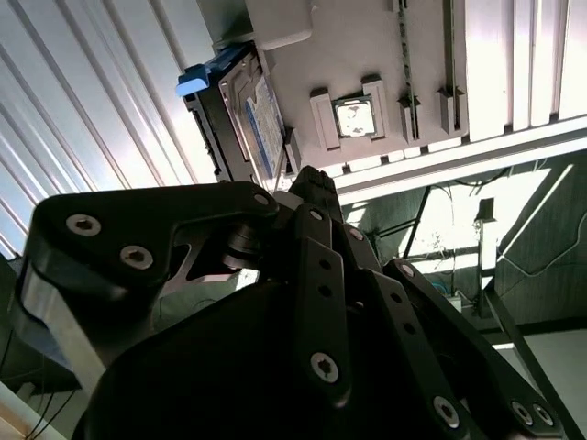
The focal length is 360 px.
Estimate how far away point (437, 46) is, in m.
0.30
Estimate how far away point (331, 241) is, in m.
0.12
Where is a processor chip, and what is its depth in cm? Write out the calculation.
Position in the image: (353, 112)
Endpoints: (352, 100), (357, 136)
Size in pixels = √((357 - 352)² + (136 - 100)²) = 36 px
Real size ≈ 3.3 cm
Depth = focal length × real size / size in pixels = 360 × 3.3 / 36 = 33.0 cm
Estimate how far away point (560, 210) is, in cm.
135.7
